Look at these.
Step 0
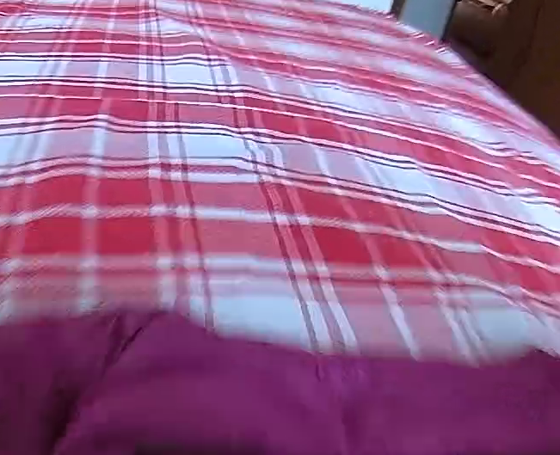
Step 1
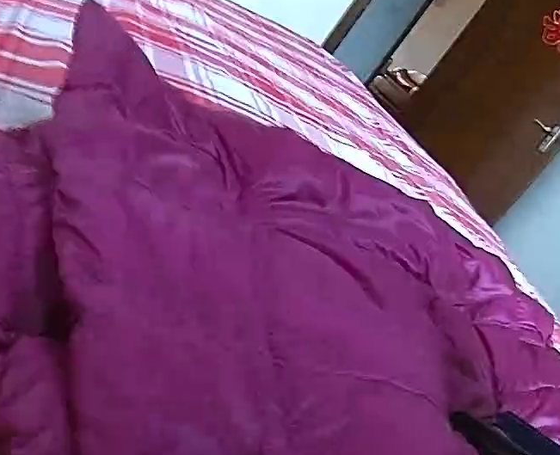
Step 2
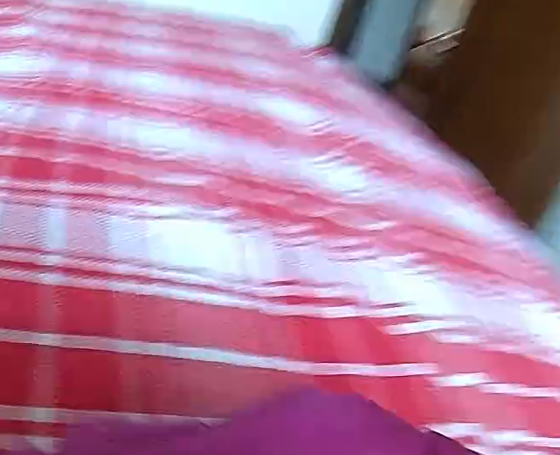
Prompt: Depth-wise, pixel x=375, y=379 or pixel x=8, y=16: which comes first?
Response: pixel x=375, y=379

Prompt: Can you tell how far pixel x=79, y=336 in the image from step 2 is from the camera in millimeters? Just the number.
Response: 220

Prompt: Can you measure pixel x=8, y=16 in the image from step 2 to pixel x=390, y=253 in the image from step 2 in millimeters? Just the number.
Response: 655

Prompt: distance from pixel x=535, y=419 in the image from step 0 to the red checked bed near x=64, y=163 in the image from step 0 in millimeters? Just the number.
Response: 298

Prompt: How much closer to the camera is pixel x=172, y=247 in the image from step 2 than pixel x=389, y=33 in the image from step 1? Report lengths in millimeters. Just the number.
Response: 3591

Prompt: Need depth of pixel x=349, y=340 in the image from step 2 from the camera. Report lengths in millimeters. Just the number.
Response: 284

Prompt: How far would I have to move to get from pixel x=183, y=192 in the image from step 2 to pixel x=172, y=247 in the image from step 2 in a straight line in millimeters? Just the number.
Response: 67

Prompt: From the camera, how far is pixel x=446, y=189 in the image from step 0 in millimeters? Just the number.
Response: 412

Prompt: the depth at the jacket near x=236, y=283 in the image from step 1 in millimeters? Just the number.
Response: 158

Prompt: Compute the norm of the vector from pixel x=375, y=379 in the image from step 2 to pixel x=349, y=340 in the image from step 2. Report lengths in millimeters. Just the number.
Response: 28

